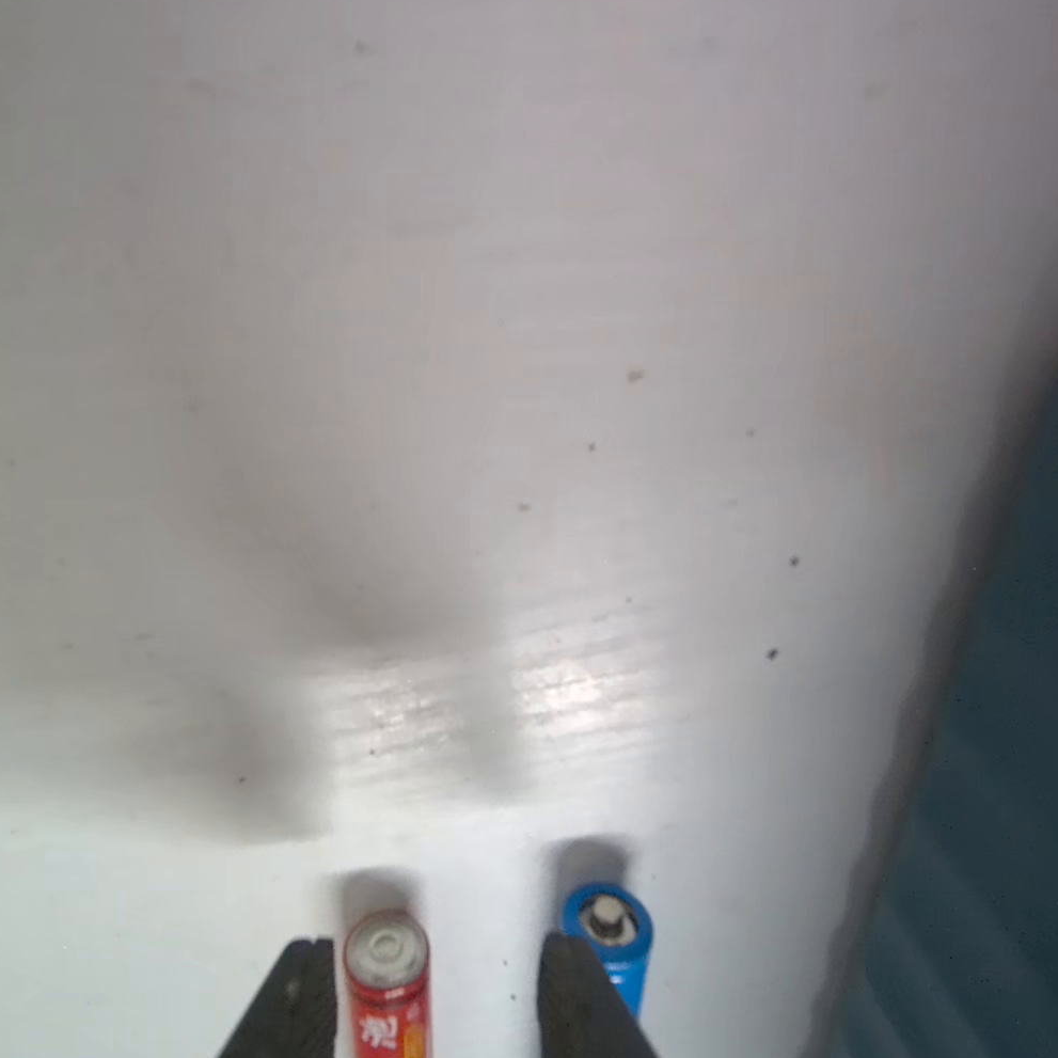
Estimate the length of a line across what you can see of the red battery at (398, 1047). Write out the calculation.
True span ≈ 1.2 cm
Edge pixels: (353, 1049), (431, 1047)
Span in pixels = √((431 − 353)² + (1049 − 1047)²) = 78 px
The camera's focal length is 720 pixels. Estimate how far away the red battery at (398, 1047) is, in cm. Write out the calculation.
Distance from the camera = focal length × true span ÷ span in pixels = 720 × 1.2 ÷ 78 = 11.1 cm
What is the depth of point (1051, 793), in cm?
8.2
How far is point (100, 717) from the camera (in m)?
0.094
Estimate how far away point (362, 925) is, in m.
0.112
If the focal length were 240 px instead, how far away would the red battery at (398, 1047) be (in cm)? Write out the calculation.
Distance from the camera = focal length × true span ÷ span in pixels = 240 × 1.2 ÷ 78 = 3.7 cm
